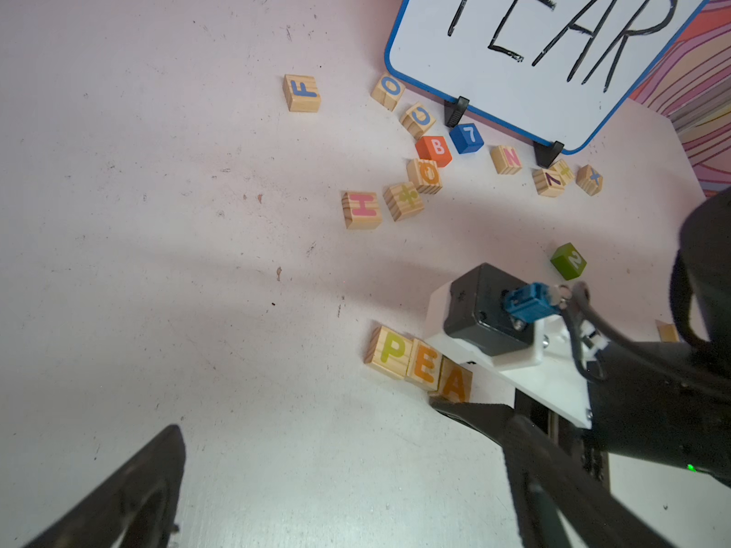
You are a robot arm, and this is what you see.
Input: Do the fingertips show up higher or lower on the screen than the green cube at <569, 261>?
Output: lower
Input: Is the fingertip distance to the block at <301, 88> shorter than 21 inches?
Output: yes
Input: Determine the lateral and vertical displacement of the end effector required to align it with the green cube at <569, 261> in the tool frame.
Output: right: 10.6 inches, down: 2.4 inches
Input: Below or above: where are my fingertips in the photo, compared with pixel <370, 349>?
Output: below
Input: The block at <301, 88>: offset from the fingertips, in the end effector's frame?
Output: left: 1.1 inches, up: 3.9 inches, forward: 10.6 inches
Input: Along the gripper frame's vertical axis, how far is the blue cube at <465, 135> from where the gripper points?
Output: up: 2.2 inches
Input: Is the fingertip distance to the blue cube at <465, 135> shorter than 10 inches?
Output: no
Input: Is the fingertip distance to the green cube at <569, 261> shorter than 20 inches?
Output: yes
